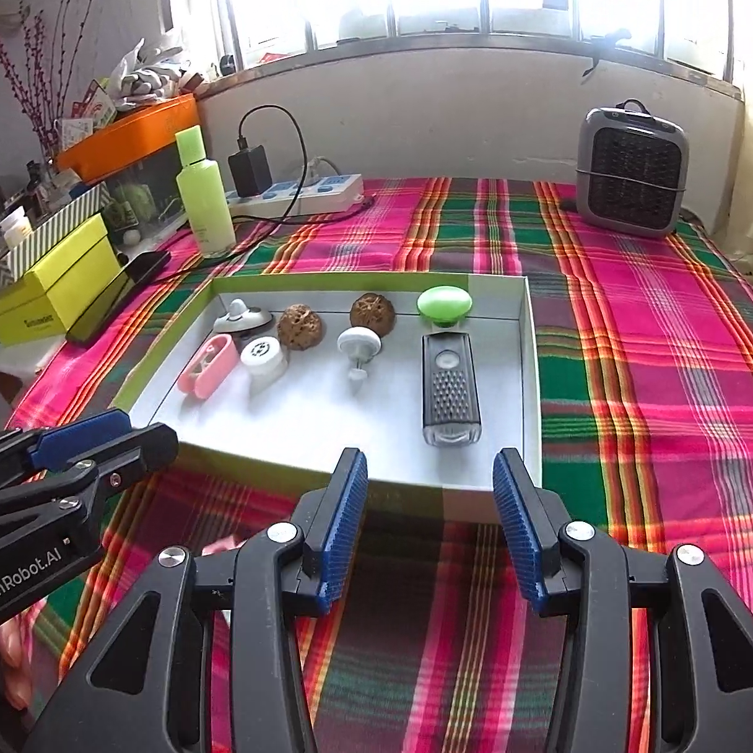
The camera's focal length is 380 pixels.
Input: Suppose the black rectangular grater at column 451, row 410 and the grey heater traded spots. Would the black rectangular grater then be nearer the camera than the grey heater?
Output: No
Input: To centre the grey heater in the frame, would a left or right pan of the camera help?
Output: Right
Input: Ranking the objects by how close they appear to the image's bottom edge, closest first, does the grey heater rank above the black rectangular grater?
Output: No
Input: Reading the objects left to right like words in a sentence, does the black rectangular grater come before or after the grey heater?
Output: Before
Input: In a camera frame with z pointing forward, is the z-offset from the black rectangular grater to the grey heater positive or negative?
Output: Positive
